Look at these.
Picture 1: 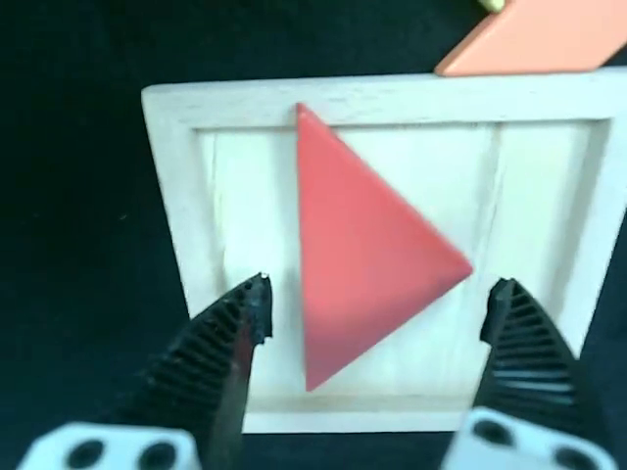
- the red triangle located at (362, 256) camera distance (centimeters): 12.5
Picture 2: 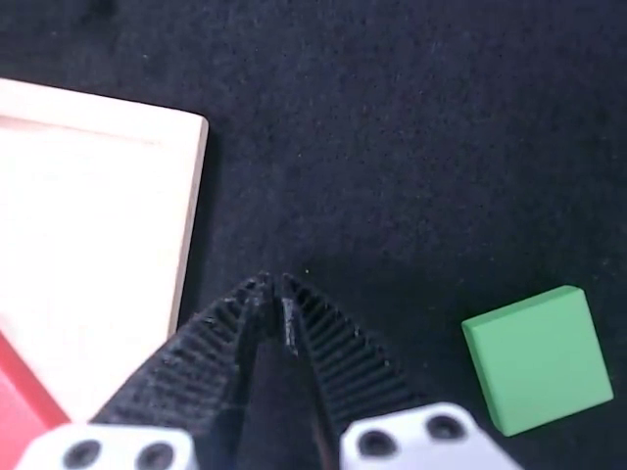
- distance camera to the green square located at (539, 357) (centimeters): 13.0
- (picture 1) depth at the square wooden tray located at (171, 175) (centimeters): 12.2
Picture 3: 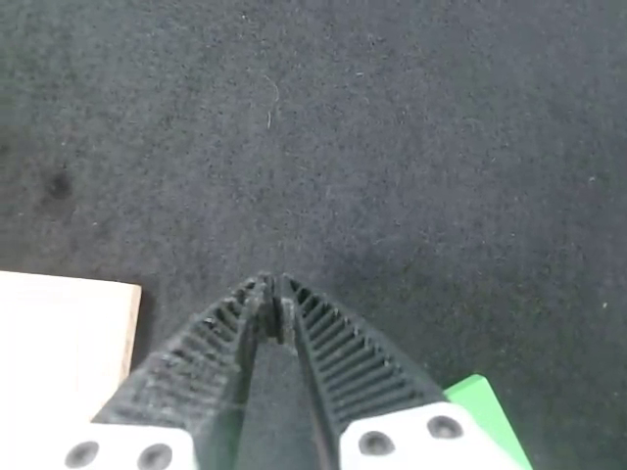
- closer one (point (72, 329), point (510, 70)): point (72, 329)
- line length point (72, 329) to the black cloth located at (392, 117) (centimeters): 14.0
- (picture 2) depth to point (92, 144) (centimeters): 13.1
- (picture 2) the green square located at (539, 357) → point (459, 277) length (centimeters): 3.1
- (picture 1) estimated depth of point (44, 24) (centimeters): 10.8
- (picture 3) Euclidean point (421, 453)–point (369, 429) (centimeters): 0.9
